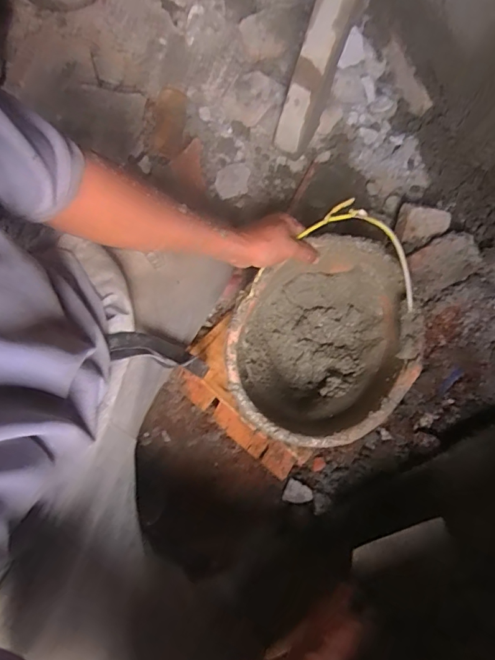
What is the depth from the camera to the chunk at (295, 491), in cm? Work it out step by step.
Edges: (282, 495), (313, 495)
True size across the view ~ 5.3 cm
Size in pixels = 313 - 282 = 31 px
Focal length ~ 450 px
Depth = focal length * true size / size in pixels = 450 * 5.3 / 31 = 76.9 cm
